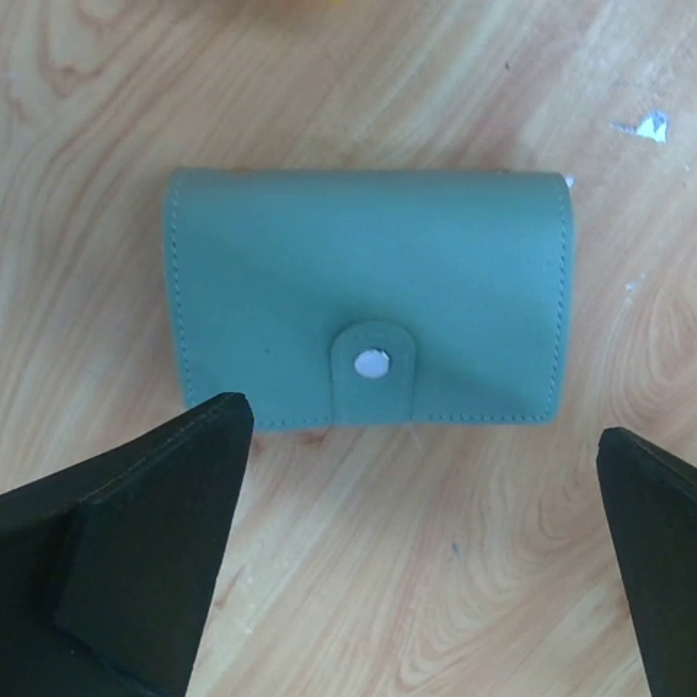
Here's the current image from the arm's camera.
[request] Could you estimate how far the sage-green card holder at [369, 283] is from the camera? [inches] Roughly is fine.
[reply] 6 inches
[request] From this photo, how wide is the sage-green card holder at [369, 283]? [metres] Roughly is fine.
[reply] 0.07 metres
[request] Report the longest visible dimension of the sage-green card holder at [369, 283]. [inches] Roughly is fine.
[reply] 4 inches
